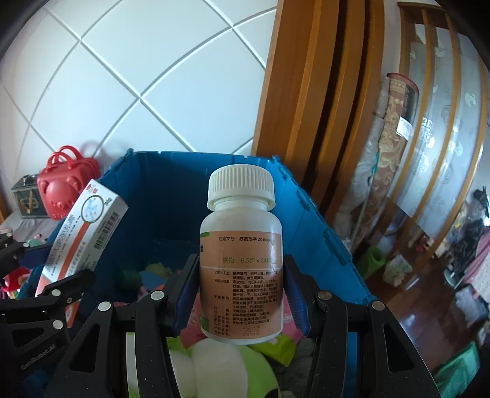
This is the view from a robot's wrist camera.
Measure the width of the upright white pill bottle from the image. [mm]

47 mm

How much distance separates the camera from the upright white pill bottle in mm?

89 mm

